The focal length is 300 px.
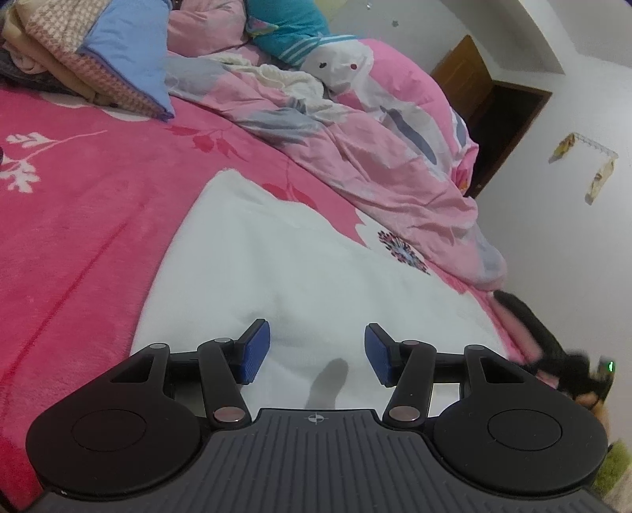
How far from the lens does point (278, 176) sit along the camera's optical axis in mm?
451

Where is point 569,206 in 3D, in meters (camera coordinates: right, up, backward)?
(1.528, 0.327, -1.287)

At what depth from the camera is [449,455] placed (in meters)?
0.046

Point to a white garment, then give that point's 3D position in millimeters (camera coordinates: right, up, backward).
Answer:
(284,272), at (-22, -8, -204)

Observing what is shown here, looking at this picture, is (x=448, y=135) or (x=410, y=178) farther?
(x=448, y=135)

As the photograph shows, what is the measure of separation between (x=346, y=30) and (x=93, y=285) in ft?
8.654

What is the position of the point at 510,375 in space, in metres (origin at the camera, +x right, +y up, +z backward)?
(0.060, -0.035, -0.072)

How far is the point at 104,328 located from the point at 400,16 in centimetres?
286.1

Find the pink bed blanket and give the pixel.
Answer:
(79, 220)

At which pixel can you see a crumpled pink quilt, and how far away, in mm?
(375, 157), 653 mm

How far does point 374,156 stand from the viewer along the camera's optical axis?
25.66 inches

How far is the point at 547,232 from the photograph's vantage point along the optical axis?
1.400 metres

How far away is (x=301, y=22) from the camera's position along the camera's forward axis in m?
0.696

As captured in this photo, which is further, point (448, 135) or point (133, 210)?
point (448, 135)

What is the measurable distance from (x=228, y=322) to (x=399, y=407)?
3.97 inches

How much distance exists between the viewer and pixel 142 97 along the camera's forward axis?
0.300 meters

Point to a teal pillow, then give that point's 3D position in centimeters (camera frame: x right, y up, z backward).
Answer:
(284, 28), at (-9.7, 70.4, -69.0)

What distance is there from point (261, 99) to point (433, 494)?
70.3 cm

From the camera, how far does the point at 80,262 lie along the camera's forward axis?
0.119 metres

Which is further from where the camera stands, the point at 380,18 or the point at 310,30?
the point at 380,18

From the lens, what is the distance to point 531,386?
0.202ft

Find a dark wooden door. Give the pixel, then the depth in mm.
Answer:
(465, 71), 1959 mm
